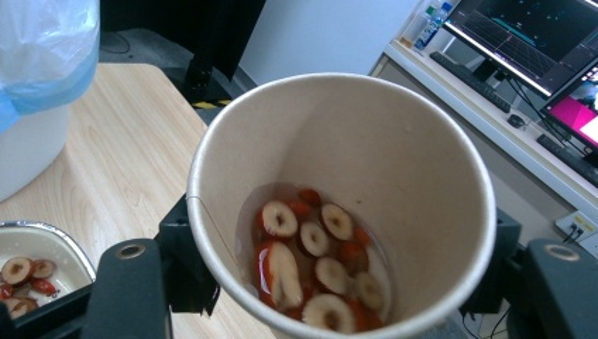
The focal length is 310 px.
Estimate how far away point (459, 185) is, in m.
0.081
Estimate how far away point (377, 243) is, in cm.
12.1
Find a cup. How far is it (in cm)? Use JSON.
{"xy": [367, 141], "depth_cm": 11.1}
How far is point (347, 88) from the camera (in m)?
0.098
